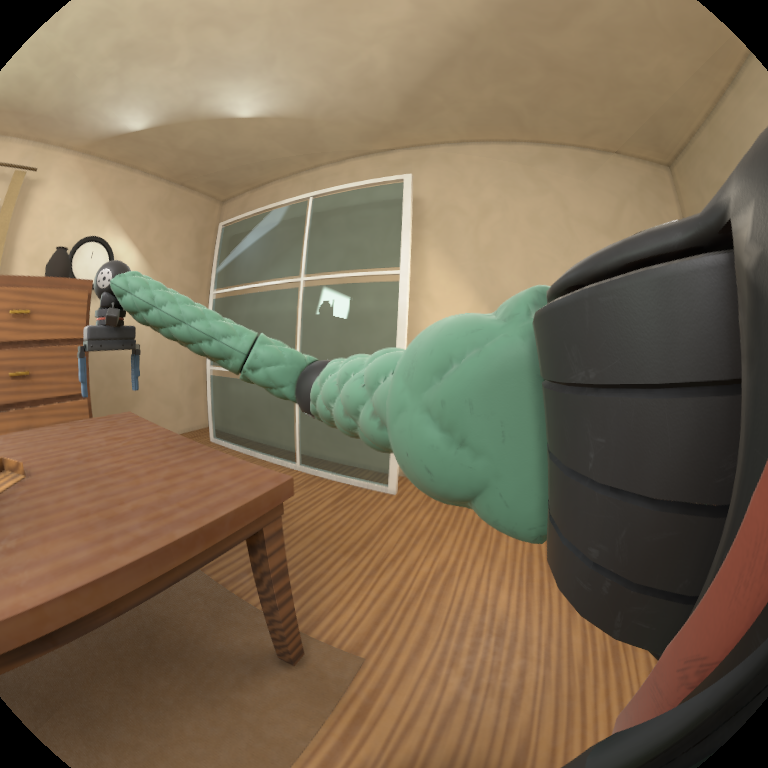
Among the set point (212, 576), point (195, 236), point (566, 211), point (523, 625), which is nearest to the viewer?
point (523, 625)

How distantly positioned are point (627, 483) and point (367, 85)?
2.420 m

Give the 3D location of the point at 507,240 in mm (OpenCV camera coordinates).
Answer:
(919, -1067, 1916)

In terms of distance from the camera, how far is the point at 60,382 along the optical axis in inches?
38.92

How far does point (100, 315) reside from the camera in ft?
1.198

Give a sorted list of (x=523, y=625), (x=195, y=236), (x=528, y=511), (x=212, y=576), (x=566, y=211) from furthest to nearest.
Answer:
(x=195, y=236) → (x=566, y=211) → (x=212, y=576) → (x=523, y=625) → (x=528, y=511)

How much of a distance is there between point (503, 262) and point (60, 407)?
3092 millimetres

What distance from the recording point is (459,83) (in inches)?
47.83

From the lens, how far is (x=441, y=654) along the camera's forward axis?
2.451ft

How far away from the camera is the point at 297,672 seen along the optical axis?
62.7cm

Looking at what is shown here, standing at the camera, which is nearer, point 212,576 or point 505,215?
point 212,576

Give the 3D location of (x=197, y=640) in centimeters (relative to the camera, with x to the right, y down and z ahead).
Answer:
(-67.7, 93.1, 64.3)

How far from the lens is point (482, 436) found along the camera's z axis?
0.124 meters

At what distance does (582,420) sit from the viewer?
64 millimetres

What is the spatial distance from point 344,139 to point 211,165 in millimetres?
1412

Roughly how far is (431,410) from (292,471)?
2439 millimetres

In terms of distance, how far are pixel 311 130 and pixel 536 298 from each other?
2.769 m

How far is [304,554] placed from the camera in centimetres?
131.9

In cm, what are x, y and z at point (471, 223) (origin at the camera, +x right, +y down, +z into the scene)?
(67.1, -123.0, 199.6)

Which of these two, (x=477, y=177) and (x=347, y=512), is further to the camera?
(x=477, y=177)

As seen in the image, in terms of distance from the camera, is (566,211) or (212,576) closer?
(212,576)

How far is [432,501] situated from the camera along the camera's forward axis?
197.9 cm

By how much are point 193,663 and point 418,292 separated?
2517 millimetres
